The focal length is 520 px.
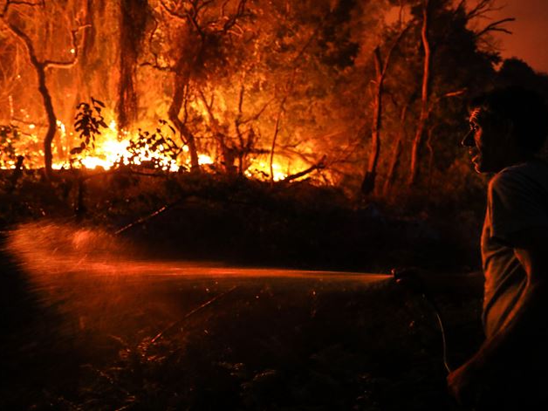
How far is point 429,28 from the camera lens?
53.9 feet

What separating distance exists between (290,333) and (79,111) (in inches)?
528

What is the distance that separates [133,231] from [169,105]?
28.2ft

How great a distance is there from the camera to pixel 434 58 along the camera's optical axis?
16669mm

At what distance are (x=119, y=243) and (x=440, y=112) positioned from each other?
11.3 metres

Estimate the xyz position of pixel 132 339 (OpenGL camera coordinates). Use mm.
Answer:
(-1551, -1460, -5714)

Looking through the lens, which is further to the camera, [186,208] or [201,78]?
[201,78]

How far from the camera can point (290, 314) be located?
6.19 metres

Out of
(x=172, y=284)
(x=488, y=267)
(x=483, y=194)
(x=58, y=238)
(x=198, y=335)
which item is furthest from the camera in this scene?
(x=483, y=194)

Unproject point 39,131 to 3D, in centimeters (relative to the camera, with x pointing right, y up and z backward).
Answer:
(-933, 295, -2081)

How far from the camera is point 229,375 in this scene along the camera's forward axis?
190 inches

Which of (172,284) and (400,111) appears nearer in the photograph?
(172,284)

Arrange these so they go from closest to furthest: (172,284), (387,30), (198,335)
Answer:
(198,335) → (172,284) → (387,30)

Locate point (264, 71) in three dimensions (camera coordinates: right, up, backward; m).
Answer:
(-0.29, 4.27, -16.58)

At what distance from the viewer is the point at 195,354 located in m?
5.19

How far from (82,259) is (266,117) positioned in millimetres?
10728

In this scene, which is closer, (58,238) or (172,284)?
(172,284)

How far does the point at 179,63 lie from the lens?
51.8 feet

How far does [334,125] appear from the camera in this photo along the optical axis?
1825 centimetres

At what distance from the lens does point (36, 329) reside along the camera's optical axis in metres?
6.19

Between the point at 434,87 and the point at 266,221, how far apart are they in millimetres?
8748

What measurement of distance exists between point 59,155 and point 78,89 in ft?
9.43

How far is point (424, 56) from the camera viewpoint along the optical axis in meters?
16.8
